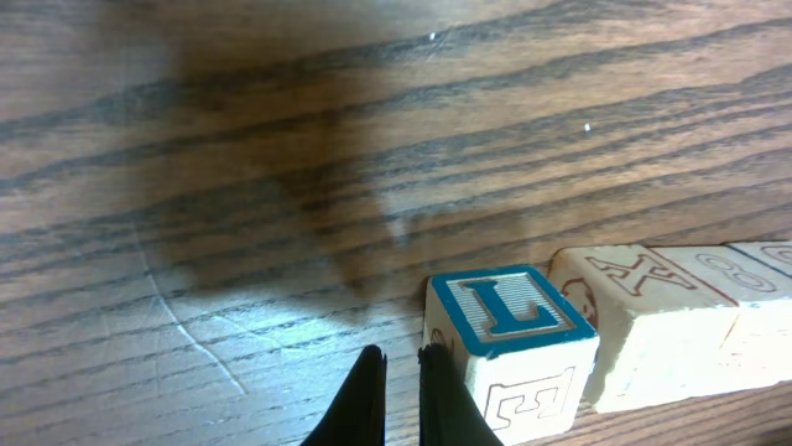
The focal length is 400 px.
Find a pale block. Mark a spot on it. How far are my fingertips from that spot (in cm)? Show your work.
Where the fingertips would meet: pixel (393, 366), depth ≈ 9.5 cm
Pale block: pixel (515, 333), depth ≈ 8.6 cm
Ahead = object depth − fingertip depth = 8.6 − 9.5 = -0.9 cm
Right of the fingertips ≈ 2.6 cm
Down from the fingertips ≈ -1.0 cm
Total distance = √(ahead² + right² + down²) = √((-0.9)² + 2.6² + (-1.0)²) = 2.9 cm
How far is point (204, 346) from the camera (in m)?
0.098
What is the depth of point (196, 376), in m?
0.101
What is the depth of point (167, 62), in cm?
7.0
